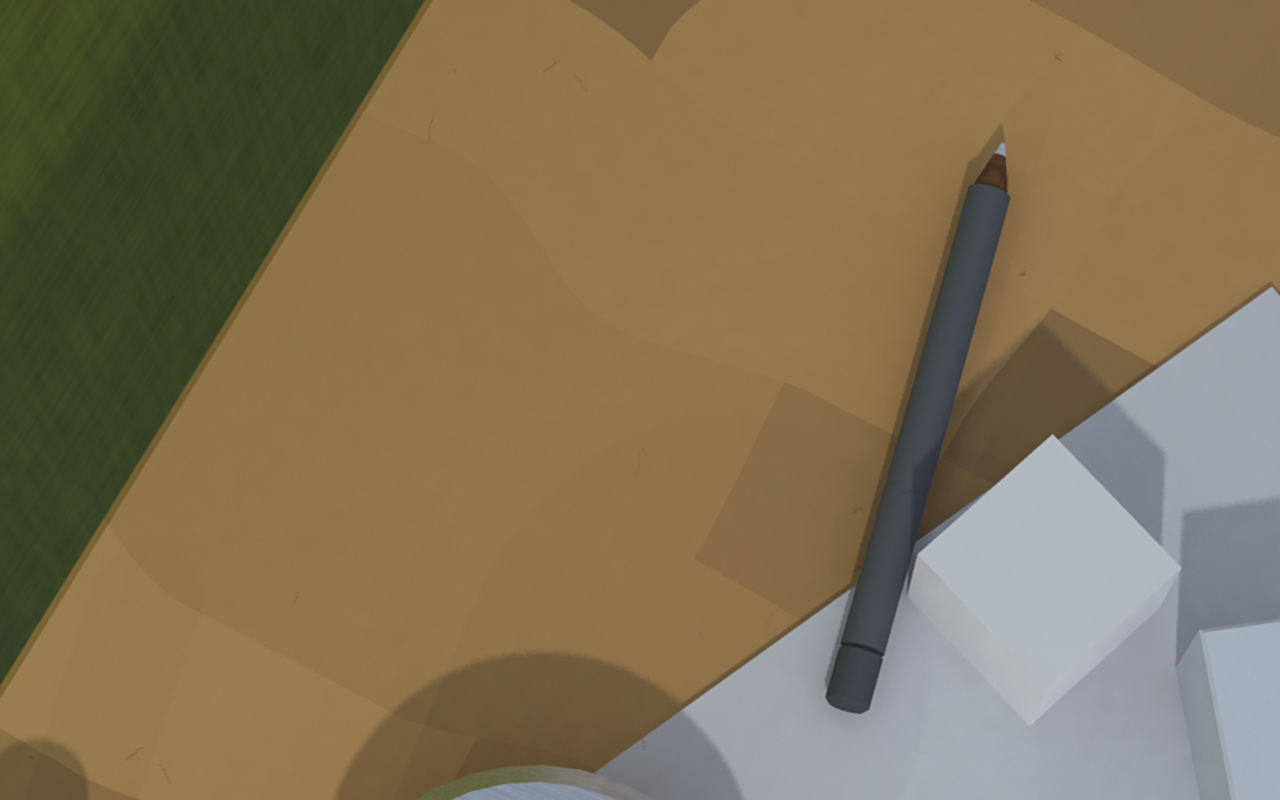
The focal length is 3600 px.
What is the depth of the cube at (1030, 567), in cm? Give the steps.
True span ≈ 4.0 cm
Edge pixels: (973, 506), (1110, 652)
Span in pixels = √((1110 − 973)² + (652 − 506)²) = 200 px
Distance from the camera = focal length × true span ÷ span in pixels = 3600 × 4.0 ÷ 200 = 72.0 cm
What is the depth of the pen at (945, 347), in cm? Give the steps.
True span ≈ 12.5 cm
Edge pixels: (845, 710), (1002, 143)
Span in pixels = √((1002 − 845)² + (710 − 143)²) = 588 px
Distance from the camera = focal length × true span ÷ span in pixels = 3600 × 12.5 ÷ 588 = 76.5 cm
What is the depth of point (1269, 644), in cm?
68.6
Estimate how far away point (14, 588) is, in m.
1.291
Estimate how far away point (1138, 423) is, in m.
0.737
